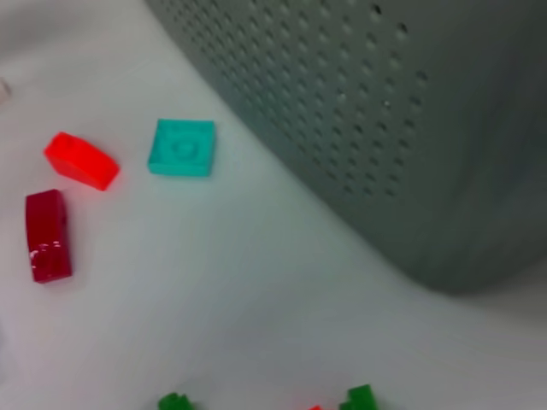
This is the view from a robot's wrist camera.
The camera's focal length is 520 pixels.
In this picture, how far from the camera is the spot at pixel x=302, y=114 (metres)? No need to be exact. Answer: 0.21 metres.
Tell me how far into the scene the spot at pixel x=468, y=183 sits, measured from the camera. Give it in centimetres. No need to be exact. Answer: 15 centimetres.
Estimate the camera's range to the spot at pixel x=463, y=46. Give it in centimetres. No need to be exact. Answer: 12 centimetres.
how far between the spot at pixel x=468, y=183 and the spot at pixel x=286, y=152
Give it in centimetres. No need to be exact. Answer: 11 centimetres.
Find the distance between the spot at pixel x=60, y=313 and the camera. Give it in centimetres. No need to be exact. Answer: 24 centimetres.
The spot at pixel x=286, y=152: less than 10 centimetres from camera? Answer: No.
